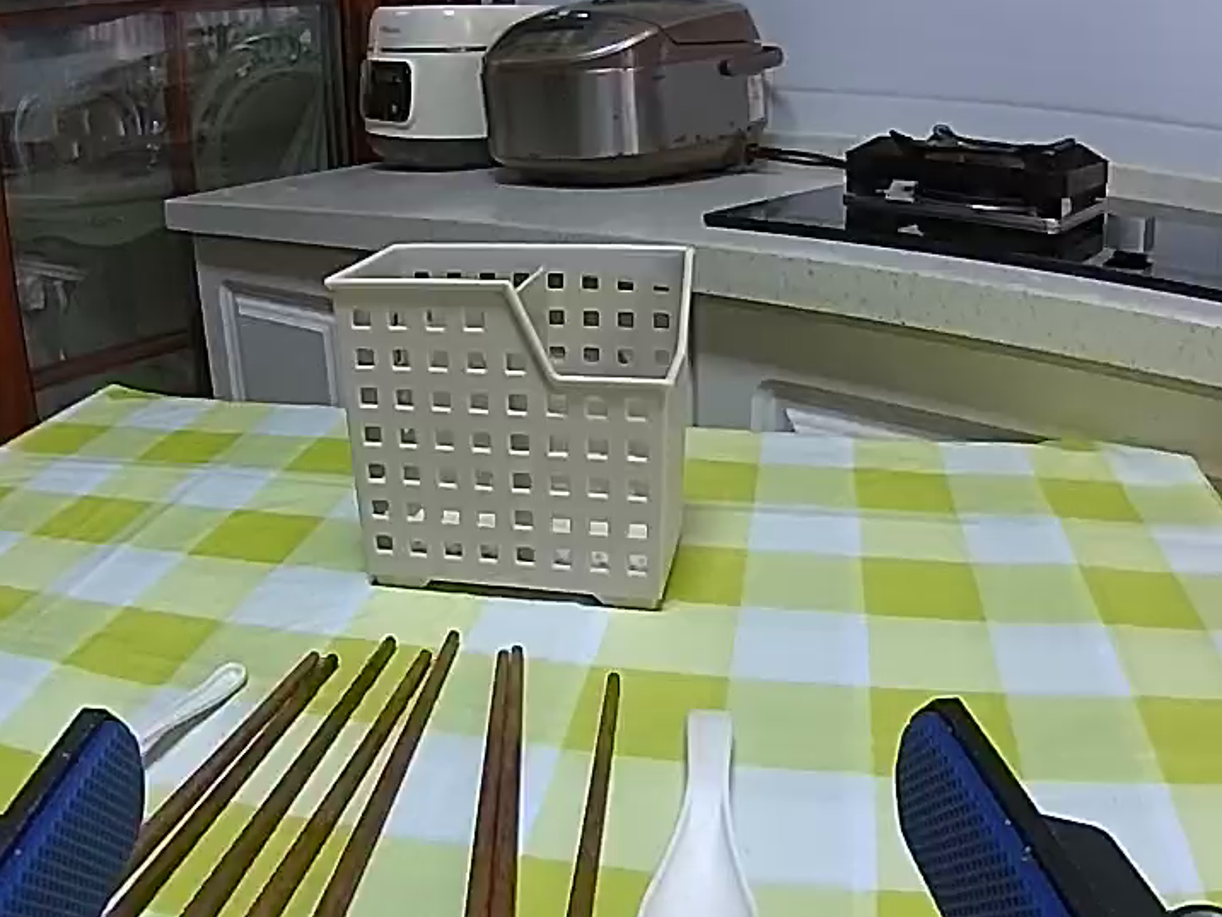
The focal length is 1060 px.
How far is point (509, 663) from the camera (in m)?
0.424
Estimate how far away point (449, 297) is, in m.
0.433
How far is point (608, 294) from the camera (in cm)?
49.4
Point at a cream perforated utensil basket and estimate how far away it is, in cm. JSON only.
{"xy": [519, 398], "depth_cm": 44.5}
